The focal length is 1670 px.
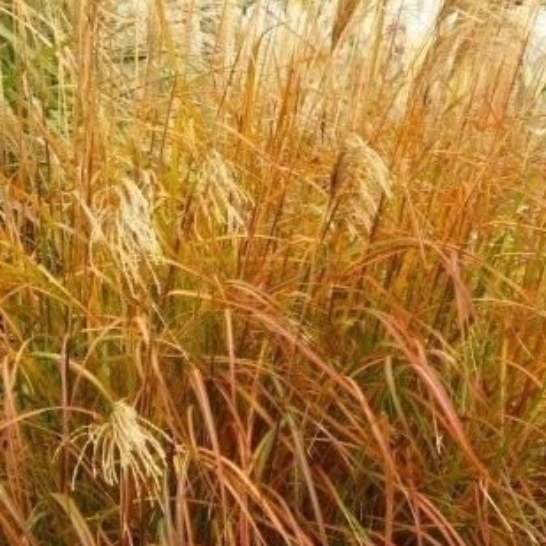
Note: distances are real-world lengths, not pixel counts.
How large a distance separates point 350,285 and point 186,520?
543 millimetres

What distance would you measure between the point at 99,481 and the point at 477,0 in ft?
4.01

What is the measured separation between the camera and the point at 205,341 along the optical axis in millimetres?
3045

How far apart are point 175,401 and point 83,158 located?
0.49 meters

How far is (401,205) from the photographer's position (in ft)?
10.3

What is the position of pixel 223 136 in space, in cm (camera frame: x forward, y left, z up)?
(328, 10, 27)

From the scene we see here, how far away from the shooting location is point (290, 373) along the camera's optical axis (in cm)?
298

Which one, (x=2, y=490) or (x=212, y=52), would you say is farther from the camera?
(x=212, y=52)

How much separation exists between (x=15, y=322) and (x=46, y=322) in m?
0.06

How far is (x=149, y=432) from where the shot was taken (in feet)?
9.43

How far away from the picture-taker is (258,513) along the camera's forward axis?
116 inches

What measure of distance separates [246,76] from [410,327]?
61 centimetres

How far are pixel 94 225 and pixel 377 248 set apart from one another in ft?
1.76

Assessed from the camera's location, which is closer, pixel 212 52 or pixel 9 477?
pixel 9 477

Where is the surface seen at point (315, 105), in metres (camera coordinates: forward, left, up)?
(3.28, -0.08, 0.33)

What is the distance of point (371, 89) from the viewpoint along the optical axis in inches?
129

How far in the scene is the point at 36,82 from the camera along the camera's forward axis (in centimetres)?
366

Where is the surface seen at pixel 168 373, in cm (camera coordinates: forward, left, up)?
(299, 19, -18)

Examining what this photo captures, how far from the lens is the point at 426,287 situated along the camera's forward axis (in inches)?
124

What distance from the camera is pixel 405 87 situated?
3.40m
